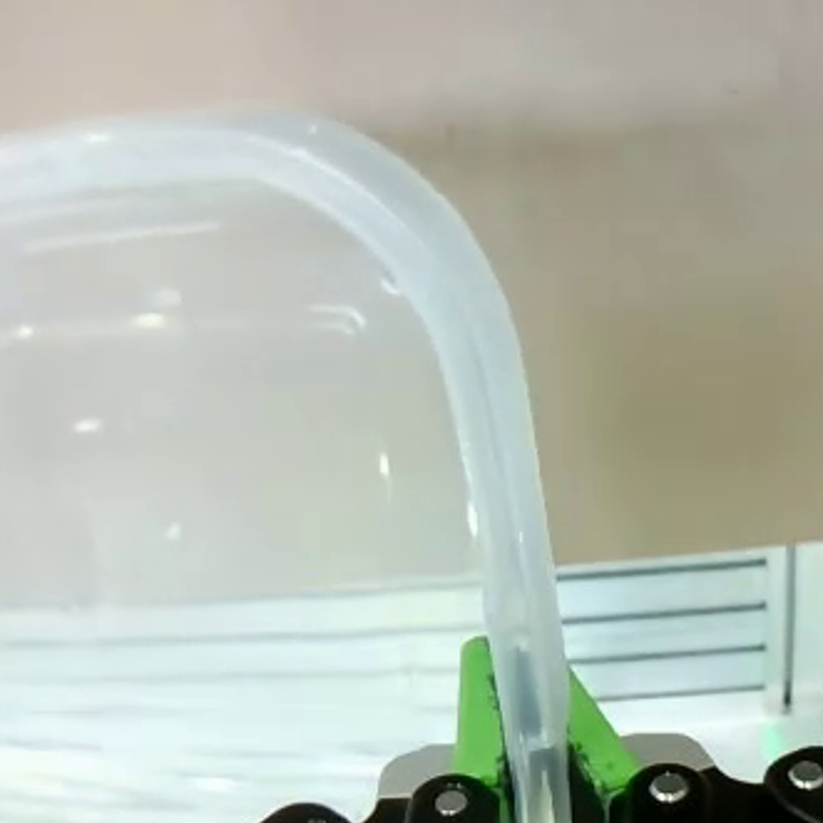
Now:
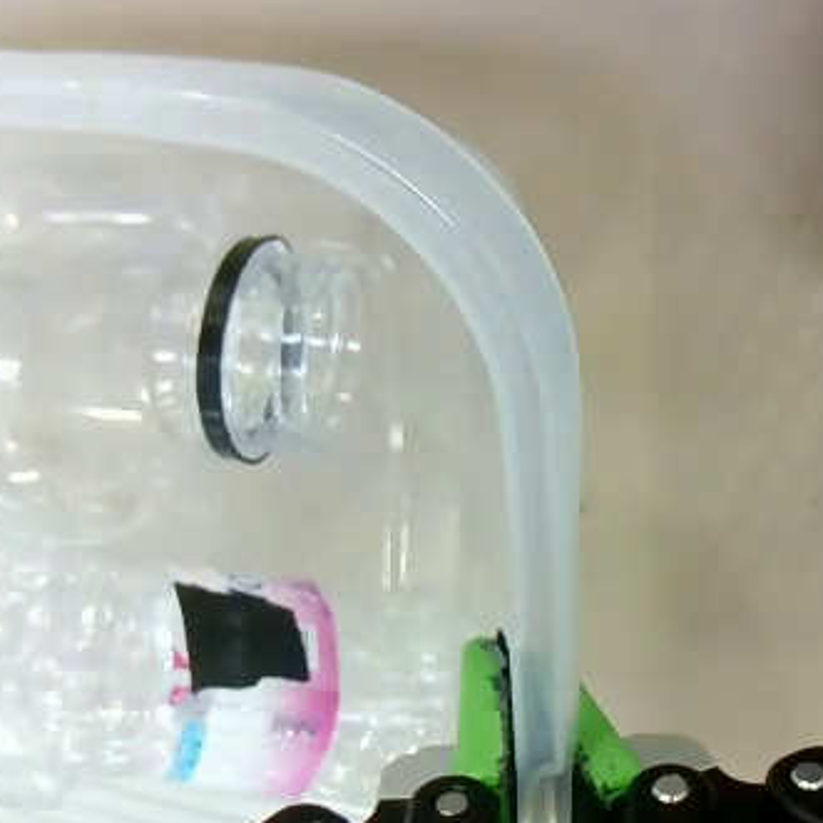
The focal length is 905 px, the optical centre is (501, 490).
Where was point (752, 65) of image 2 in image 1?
out of view
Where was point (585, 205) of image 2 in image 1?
out of view
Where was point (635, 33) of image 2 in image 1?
out of view
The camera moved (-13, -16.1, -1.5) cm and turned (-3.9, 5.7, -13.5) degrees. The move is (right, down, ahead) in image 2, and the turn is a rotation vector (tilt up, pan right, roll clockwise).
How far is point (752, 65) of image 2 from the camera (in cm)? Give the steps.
In image 1: out of view, so can't triangulate
Estimated depth ≈ 25.3 cm
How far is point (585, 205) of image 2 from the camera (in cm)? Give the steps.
In image 1: out of view, so can't triangulate
Estimated depth ≈ 27.7 cm
